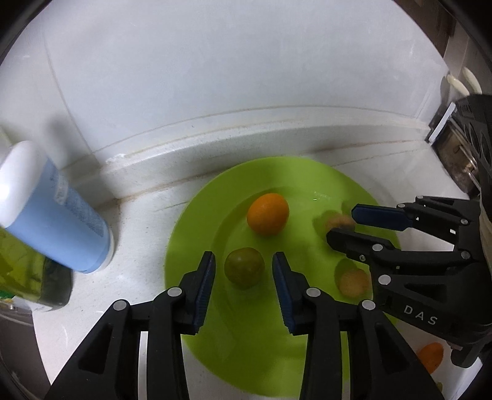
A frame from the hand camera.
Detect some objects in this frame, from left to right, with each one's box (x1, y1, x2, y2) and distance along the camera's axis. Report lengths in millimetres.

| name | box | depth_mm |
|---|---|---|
| green plate | [165, 157, 377, 397] | 113 |
| green fruit | [224, 247, 265, 289] | 125 |
| orange fruit | [247, 193, 289, 236] | 143 |
| orange fruit | [337, 268, 370, 299] | 122 |

